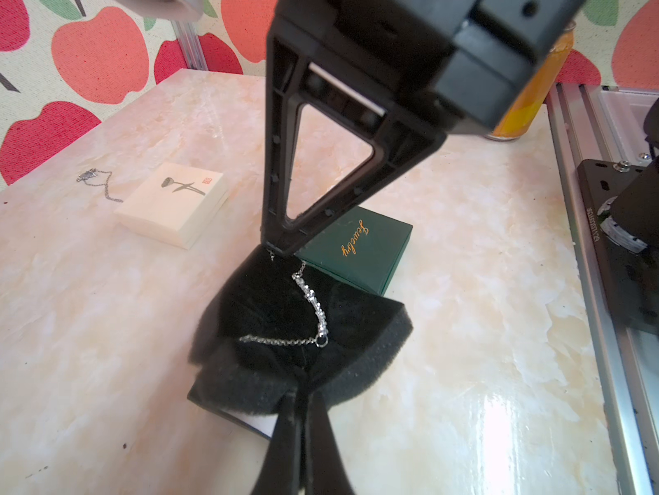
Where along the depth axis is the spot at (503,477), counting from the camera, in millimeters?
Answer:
about 184 millimeters
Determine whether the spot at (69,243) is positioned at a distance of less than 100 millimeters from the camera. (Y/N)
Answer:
N
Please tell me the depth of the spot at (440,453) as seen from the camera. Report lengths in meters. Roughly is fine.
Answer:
about 0.19 meters
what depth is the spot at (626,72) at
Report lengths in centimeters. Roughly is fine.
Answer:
about 45 centimeters
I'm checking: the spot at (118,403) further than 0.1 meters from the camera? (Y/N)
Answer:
Y
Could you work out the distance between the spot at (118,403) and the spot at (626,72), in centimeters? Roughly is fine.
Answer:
about 74 centimeters
